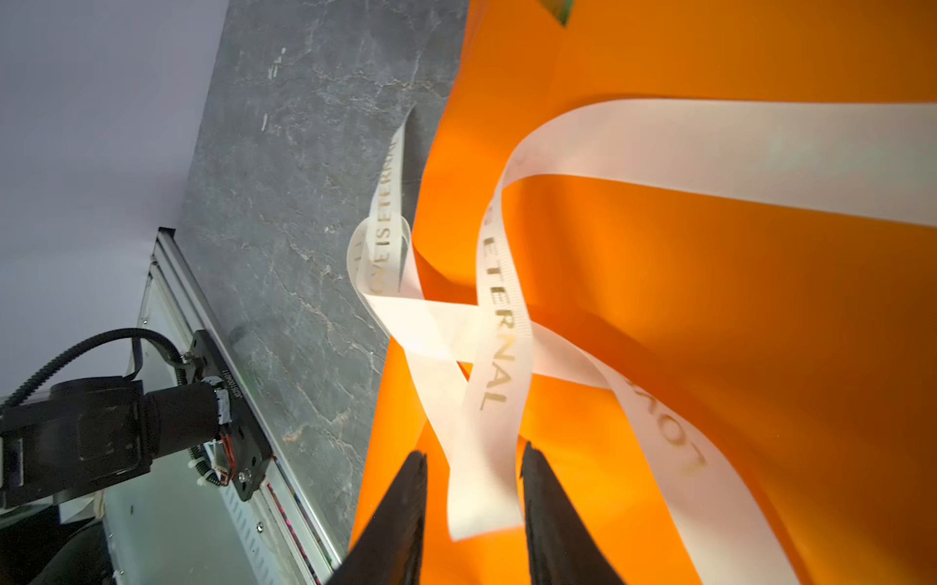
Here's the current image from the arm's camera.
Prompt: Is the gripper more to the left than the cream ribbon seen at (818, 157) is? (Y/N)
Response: Y

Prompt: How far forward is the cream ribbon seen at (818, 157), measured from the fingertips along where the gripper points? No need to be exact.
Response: Roughly 0.03 m.

